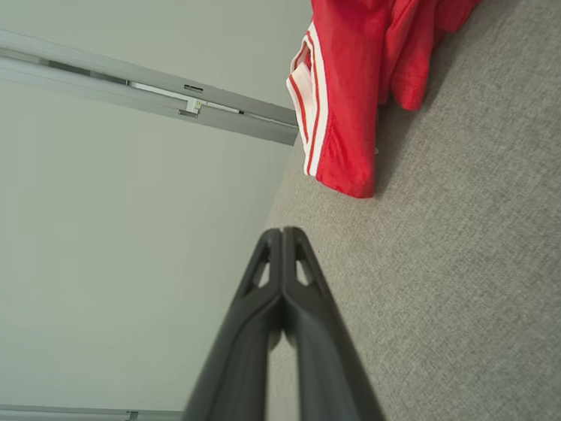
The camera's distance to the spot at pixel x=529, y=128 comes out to 0.15 metres.
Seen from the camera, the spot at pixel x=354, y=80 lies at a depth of 0.20 metres.
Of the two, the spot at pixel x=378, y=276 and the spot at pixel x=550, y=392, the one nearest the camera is the spot at pixel x=550, y=392.
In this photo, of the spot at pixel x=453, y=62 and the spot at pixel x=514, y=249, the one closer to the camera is the spot at pixel x=514, y=249.
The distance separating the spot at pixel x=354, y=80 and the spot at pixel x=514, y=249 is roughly 0.11 metres.
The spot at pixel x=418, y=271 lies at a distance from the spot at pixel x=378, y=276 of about 0.03 metres.
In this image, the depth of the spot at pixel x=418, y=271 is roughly 0.19 metres.
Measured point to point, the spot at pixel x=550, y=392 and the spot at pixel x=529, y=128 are 0.10 metres apart.
